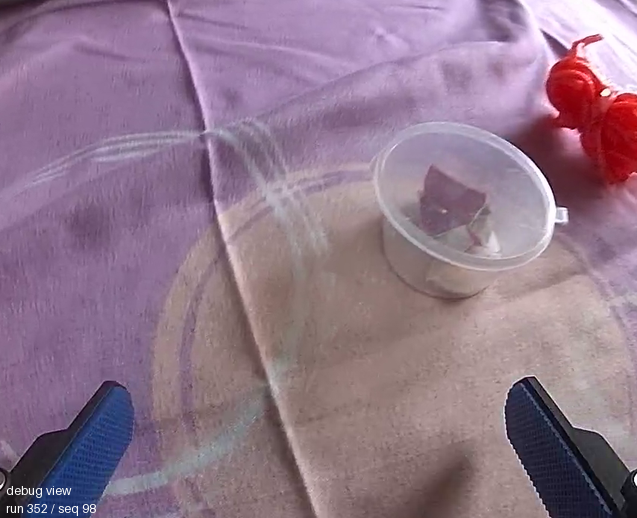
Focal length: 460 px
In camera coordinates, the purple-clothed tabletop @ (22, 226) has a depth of 0.14m.
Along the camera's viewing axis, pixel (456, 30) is 0.25m out.
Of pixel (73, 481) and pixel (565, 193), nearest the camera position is pixel (73, 481).
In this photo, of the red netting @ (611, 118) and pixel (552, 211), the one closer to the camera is pixel (552, 211).
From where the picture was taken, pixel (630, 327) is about 0.14m away.
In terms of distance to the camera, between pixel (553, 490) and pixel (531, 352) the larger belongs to pixel (531, 352).
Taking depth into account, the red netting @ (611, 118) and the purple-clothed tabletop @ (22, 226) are 0.24m apart.
